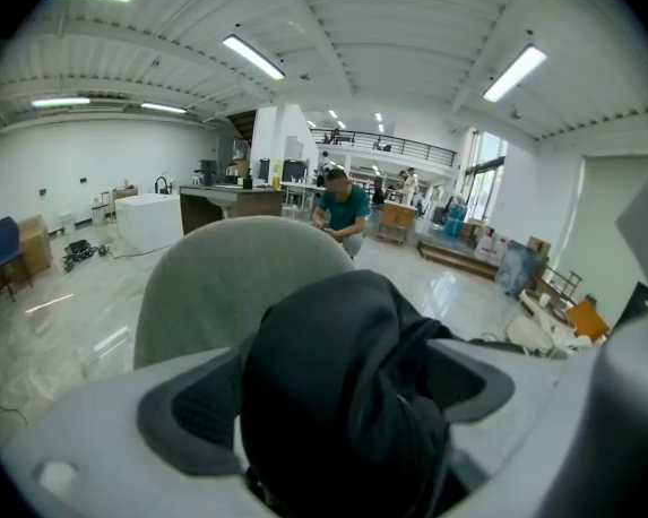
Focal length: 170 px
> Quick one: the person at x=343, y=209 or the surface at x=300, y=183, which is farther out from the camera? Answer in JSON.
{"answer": "surface at x=300, y=183"}
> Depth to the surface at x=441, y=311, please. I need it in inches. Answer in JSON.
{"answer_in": 53.6}
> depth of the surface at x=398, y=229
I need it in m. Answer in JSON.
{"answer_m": 3.042}
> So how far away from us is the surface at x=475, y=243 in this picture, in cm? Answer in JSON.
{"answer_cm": 330.3}
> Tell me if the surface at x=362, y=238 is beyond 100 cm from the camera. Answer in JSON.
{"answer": true}
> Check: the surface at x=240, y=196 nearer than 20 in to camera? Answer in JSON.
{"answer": false}
